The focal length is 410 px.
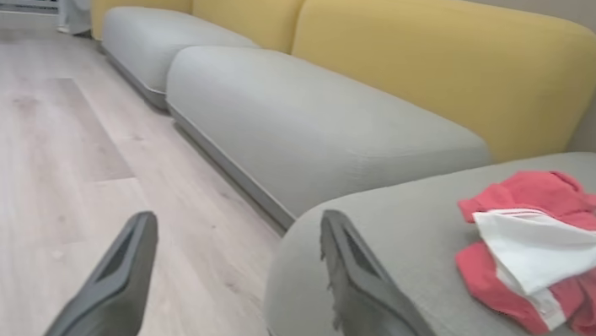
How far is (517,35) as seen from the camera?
118.5cm

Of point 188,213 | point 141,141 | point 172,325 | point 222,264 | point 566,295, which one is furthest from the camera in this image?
point 141,141

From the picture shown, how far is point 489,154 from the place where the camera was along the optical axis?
4.023ft

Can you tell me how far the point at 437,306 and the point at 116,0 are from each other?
273.8 cm

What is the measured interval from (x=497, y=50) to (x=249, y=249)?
87.6 centimetres

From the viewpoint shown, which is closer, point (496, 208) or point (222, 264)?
point (496, 208)

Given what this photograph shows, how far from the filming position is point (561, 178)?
1.764 feet

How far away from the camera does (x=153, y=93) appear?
6.001 feet

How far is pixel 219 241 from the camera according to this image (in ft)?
3.532

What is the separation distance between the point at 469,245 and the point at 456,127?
0.719 m

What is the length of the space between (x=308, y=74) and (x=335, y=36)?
1.269 ft

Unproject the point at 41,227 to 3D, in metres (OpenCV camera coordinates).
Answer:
(-0.652, 0.151, 0.978)

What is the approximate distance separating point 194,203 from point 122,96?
3.440 ft

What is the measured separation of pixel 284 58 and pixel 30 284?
1175 mm

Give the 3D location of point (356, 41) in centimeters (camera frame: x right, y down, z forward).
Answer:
(22.0, -48.9, 163.5)

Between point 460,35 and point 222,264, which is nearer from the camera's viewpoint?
point 222,264

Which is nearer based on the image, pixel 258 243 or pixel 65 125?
pixel 258 243

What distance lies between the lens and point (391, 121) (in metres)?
1.111

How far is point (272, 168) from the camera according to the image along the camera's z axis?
43.74 inches

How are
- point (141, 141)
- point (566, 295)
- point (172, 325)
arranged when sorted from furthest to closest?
point (141, 141) → point (172, 325) → point (566, 295)

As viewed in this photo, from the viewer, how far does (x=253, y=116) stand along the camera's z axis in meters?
1.183

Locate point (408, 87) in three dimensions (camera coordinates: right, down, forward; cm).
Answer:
(36.8, -27.3, 144.7)

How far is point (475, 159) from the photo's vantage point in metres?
1.170
